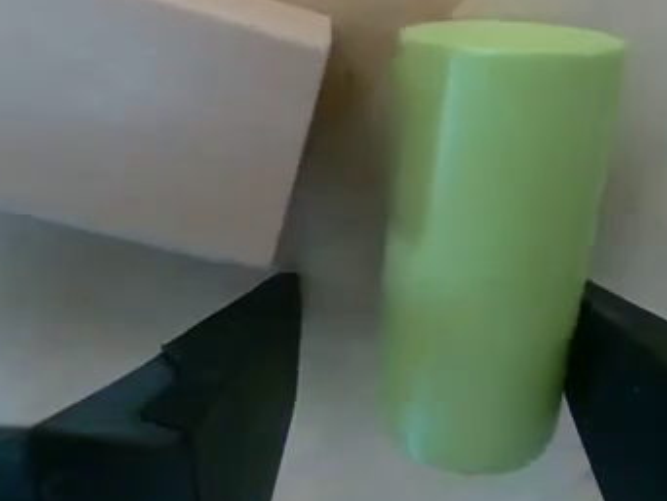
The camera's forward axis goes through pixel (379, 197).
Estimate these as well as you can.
[request] In the camera's frame, with x right, y down, z forward, what is the (x, y, z) position of the tan bar in centimeters?
[reply] (-4.2, -1.2, 7.4)
